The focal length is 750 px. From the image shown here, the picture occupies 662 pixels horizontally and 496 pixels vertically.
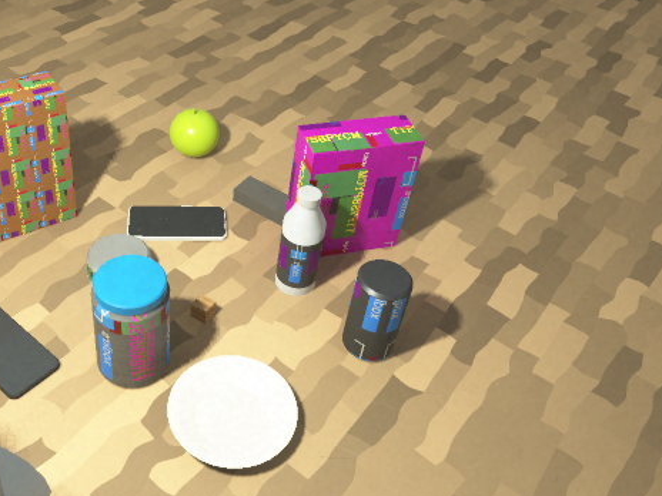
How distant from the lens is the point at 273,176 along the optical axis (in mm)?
1199

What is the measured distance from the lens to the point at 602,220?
4.063ft

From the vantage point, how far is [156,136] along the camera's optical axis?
48.42 inches

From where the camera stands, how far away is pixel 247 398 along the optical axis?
88.9 centimetres

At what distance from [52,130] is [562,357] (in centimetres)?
72.4

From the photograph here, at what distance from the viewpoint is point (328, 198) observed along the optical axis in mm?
1004

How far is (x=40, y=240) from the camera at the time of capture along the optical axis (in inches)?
40.17

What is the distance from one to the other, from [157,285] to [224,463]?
20.2 cm

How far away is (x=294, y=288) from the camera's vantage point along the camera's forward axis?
1.01 metres

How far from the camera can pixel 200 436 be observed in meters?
0.84

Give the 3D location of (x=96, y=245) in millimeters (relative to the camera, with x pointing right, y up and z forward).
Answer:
(-314, 2, 982)

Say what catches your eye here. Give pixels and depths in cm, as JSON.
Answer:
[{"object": "plate", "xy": [231, 411], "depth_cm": 87.3}, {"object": "phone", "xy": [2, 349], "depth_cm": 87.3}, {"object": "bottle", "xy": [301, 244], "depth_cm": 95.5}]

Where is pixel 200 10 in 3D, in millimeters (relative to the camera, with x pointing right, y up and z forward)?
(-278, 511, 1567)
